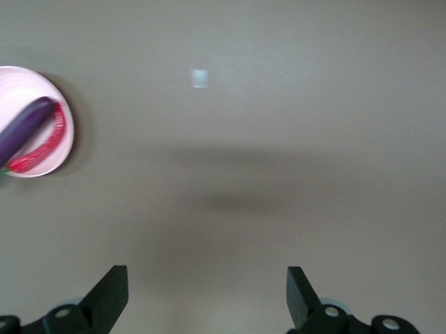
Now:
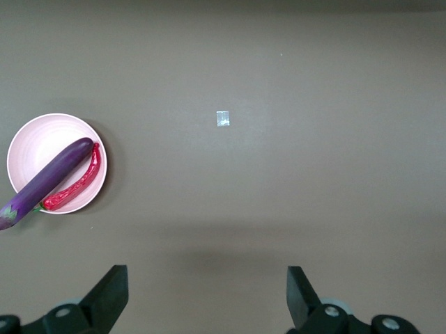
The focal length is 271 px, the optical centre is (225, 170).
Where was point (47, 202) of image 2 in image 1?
[12, 164]
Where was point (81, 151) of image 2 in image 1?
[41, 112]
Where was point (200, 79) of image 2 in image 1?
[173, 28]
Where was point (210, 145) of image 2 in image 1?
[185, 108]
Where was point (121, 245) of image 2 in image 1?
[96, 209]
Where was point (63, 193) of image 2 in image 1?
[29, 156]
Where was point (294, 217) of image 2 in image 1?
[273, 189]
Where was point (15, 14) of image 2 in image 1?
out of view
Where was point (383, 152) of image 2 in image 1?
[379, 124]
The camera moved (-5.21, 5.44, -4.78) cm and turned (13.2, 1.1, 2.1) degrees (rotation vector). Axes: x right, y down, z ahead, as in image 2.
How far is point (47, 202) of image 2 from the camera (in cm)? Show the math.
Match in image 1: (12, 164)
Lens distortion: small
Without the rotation = (12, 164) rotated by (-13.2, -1.1, -2.1) degrees = (-1, 236)
Disparity in x = -1 - 47 = -48 px
Pixels from centre = -1 - 225 = -226 px
Depth = (focal length * move right - pixels from centre * move ahead) / disparity = (271 * (-5.21) - (-226) * (-4.78)) / (-48) = (-1411.91 - 1080.28) / (-48) = -2492.19 / (-48) = 51.9 cm
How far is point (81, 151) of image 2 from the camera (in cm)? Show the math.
Match in image 1: (41, 112)
Lens distortion: small
Without the rotation = (41, 112) rotated by (-13.2, -1.1, -2.1) degrees = (36, 182)
Disparity in x = 36 - 81 = -45 px
Pixels from centre = 36 - 225 = -189 px
Depth = (focal length * move right - pixels from centre * move ahead) / disparity = (271 * (-5.21) - (-189) * (-4.78)) / (-45) = (-1411.91 - 903.42) / (-45) = -2315.33 / (-45) = 51.5 cm
